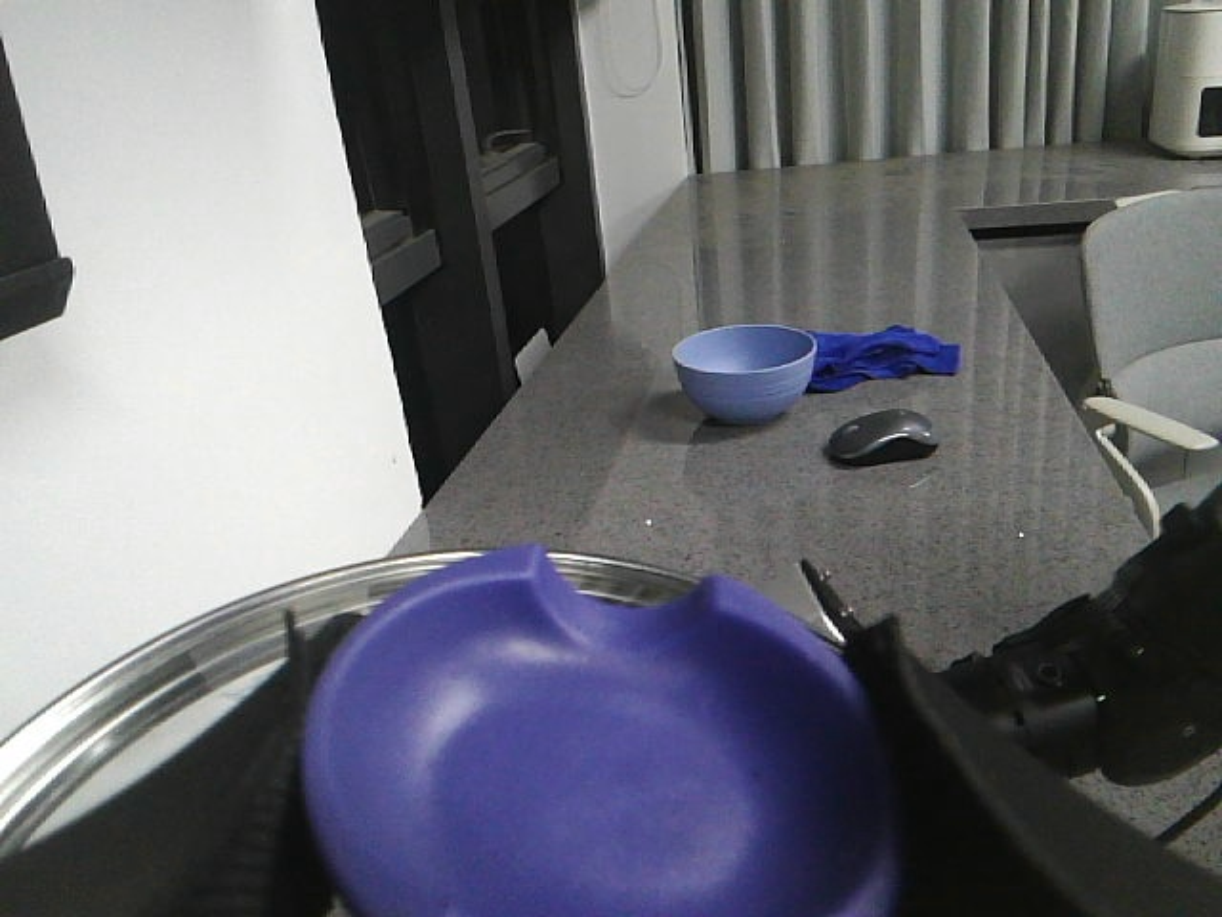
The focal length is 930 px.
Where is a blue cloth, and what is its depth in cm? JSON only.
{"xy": [898, 352], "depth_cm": 102.3}
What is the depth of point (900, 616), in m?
0.635
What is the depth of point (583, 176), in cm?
243.3
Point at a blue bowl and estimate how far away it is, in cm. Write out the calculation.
Pixel: (745, 373)
Endpoints: (678, 374), (810, 374)
Size in pixels = 810 - 678 = 132 px
Real size ≈ 12.8 cm
Depth = focal length * real size / size in pixels = 930 * 12.8 / 132 = 90.2 cm
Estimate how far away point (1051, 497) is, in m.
0.754
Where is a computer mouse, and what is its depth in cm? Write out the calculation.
Pixel: (898, 434)
Endpoints: (828, 444), (932, 430)
Size in pixels = sqrt((932 - 828)^2 + (444 - 430)^2) = 105 px
Real size ≈ 9.1 cm
Depth = focal length * real size / size in pixels = 930 * 9.1 / 105 = 80.6 cm
